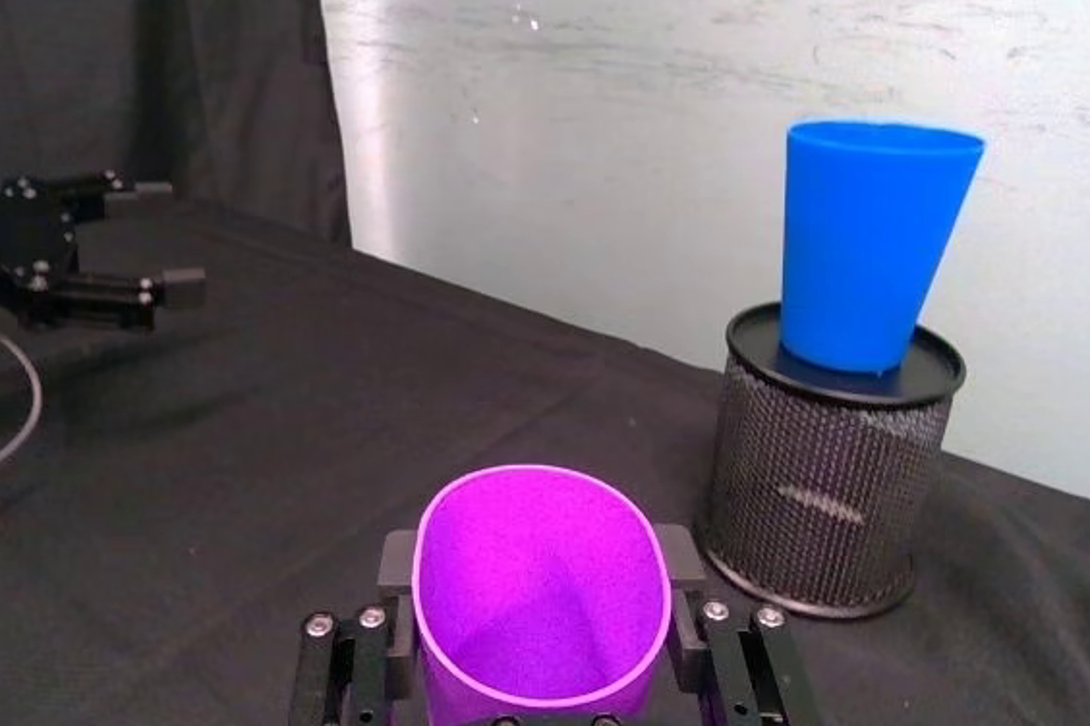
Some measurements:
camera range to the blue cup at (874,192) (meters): 0.244
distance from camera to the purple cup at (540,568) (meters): 0.169
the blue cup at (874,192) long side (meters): 0.095
